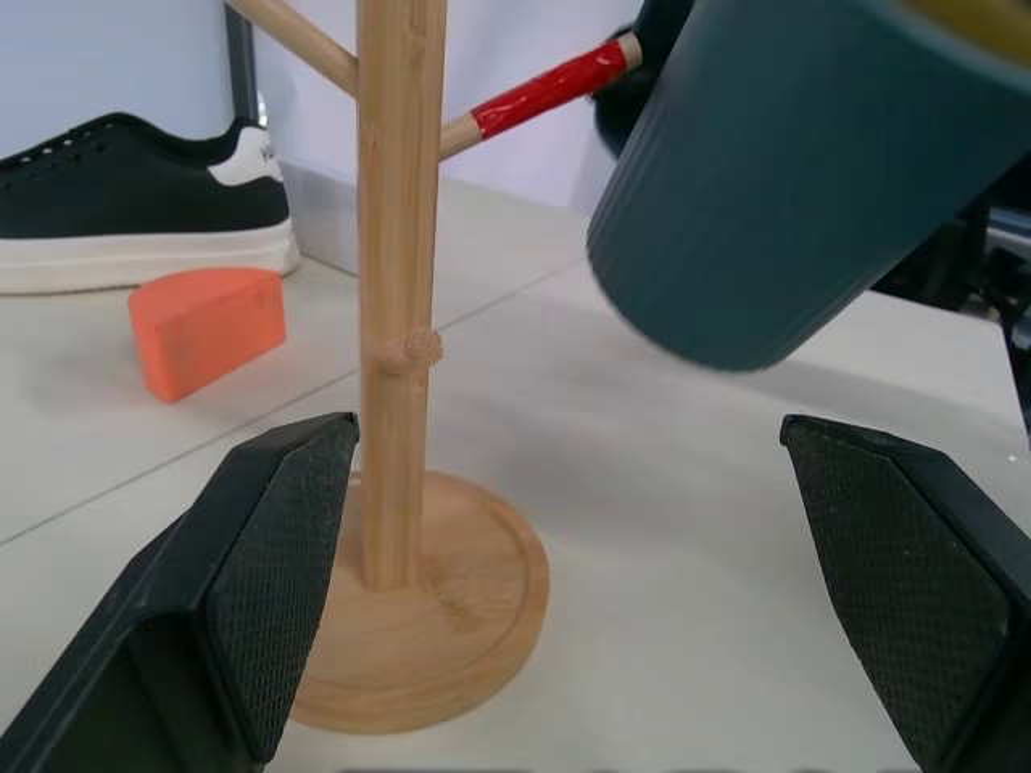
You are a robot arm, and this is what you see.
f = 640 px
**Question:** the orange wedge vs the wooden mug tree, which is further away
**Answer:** The orange wedge is more distant.

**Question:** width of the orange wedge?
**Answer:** 6.5 centimetres wide.

